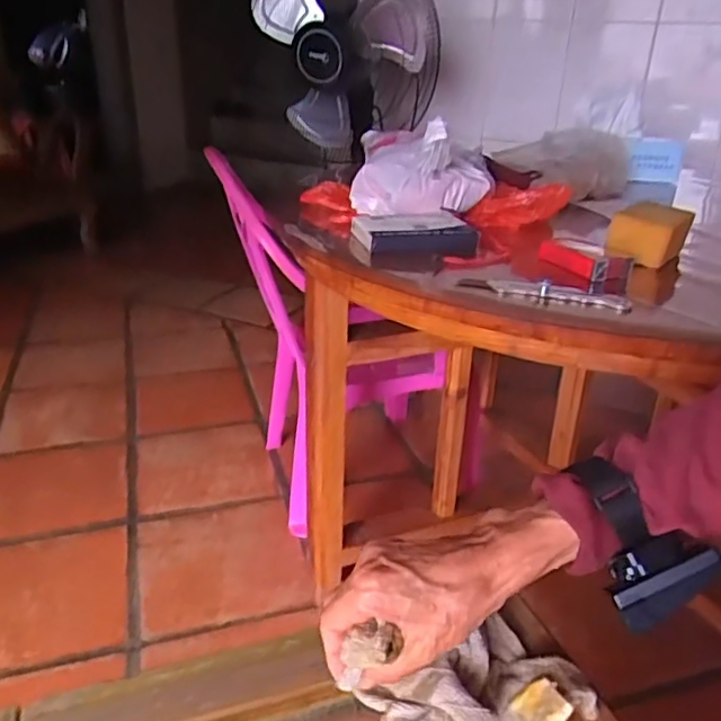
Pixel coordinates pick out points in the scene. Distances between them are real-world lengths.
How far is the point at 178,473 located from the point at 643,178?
1.118m

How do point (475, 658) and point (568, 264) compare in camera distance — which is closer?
point (475, 658)

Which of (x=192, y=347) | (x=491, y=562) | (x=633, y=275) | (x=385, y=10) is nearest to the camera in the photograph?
(x=491, y=562)

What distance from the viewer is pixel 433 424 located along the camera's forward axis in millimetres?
1695

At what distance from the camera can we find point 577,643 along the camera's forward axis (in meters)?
1.041

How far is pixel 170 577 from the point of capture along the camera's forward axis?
3.649 ft

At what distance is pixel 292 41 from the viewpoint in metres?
1.533

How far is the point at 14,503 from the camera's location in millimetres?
1250

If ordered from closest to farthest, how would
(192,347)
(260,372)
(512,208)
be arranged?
(512,208) → (260,372) → (192,347)

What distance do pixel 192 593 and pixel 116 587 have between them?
4.77 inches

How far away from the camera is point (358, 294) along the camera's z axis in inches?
28.70

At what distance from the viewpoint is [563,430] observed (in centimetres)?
119.5

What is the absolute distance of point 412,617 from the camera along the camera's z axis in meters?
0.390

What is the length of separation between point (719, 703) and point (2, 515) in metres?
1.247

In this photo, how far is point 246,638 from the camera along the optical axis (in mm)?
1013

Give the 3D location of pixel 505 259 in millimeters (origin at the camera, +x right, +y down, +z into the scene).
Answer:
(167, -116, 748)

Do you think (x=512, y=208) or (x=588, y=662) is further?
(x=588, y=662)

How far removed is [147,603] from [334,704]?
2.391 feet

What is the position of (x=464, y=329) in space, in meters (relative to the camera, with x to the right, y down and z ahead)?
(0.103, -0.031, 0.641)

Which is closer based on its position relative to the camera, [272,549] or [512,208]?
[512,208]

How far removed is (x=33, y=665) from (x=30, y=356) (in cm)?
115.0

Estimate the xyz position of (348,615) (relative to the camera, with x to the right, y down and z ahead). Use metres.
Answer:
(-0.007, 0.157, 0.401)

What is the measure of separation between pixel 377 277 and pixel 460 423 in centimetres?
44.6
